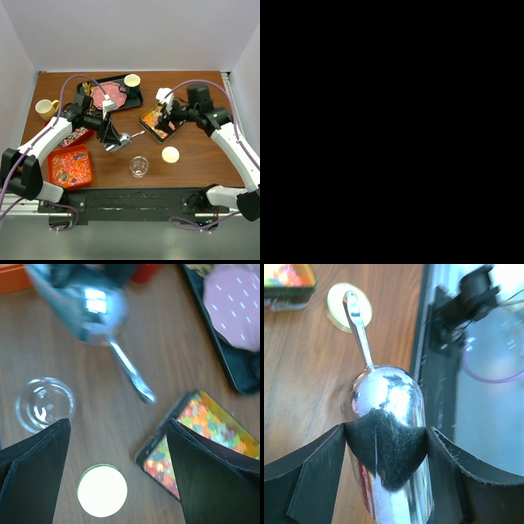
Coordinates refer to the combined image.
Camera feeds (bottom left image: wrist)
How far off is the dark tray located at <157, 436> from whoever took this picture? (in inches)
about 14.2 in
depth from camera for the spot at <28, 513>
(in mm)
about 80 mm
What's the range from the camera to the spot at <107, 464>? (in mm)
about 366 mm
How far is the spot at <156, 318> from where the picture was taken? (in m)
about 0.423 m
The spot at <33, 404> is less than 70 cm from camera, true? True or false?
true
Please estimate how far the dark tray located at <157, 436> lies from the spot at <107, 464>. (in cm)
about 10.0 cm
